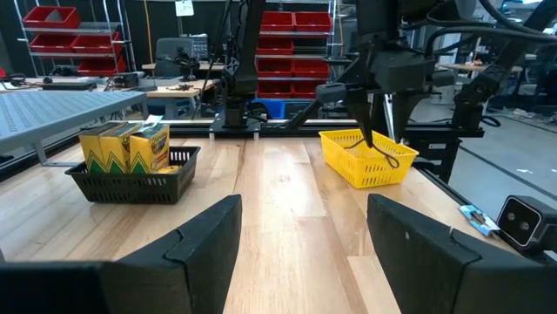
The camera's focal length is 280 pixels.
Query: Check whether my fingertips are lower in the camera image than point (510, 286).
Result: No.
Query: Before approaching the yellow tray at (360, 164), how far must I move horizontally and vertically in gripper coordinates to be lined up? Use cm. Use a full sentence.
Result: In the gripper's own frame, pointing the fingers straight at the yellow tray at (360, 164) calls for a shift of 10.9 centimeters to the right and 9.7 centimeters down.
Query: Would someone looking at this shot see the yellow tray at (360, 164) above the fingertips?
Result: Yes.
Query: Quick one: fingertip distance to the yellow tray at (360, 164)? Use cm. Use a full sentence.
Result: Measured from the fingertips, the yellow tray at (360, 164) is 33.5 centimeters away.
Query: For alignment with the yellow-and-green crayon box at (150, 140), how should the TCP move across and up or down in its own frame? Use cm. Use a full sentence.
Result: In gripper coordinates, pointing the fingers straight at the yellow-and-green crayon box at (150, 140) calls for a shift of 18.5 centimeters to the left and 4.9 centimeters down.
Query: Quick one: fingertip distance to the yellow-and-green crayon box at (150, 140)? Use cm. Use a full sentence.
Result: Measured from the fingertips, the yellow-and-green crayon box at (150, 140) is 32.5 centimeters away.
